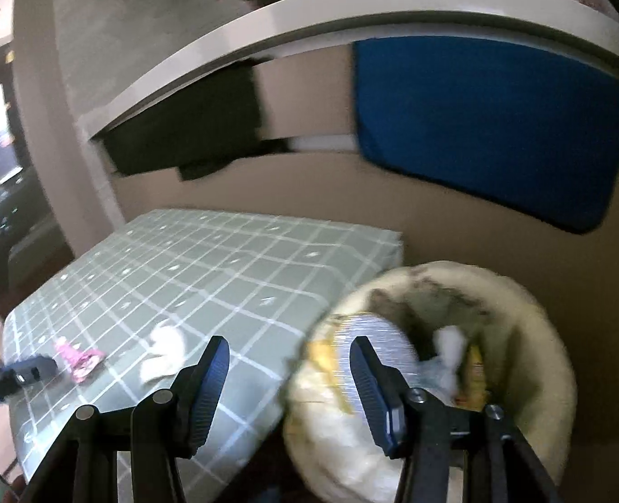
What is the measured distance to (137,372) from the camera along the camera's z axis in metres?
0.224

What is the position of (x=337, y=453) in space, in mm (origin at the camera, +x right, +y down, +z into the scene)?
(20, 124, 139)

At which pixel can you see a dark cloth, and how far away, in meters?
[191,126], 0.468 meters

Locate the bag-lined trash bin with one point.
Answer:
(552,347)

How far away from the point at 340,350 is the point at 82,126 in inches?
42.82

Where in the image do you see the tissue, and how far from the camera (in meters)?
(164, 347), 0.254 meters

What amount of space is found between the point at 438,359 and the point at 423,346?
0.042 metres

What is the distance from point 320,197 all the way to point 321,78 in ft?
0.621

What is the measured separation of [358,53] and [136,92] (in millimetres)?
500

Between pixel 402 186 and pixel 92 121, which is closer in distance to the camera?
pixel 402 186

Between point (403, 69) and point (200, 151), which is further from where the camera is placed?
point (200, 151)

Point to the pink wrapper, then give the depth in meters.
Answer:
[78,358], 0.222 meters

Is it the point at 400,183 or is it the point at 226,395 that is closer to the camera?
the point at 226,395

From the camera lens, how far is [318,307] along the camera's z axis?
0.283 metres

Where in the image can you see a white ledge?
[335, 18]

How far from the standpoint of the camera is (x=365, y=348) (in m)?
0.101

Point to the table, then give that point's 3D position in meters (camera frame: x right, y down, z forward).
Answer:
(223,279), at (-0.112, 0.036, 0.348)

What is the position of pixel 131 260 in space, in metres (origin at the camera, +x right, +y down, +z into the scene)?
(-0.325, 0.013, 0.436)

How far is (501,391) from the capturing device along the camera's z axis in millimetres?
212

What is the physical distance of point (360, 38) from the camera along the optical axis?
274mm

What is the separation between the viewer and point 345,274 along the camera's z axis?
33.1 cm

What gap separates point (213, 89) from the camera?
0.400 meters

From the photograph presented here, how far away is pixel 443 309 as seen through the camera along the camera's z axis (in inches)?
10.49
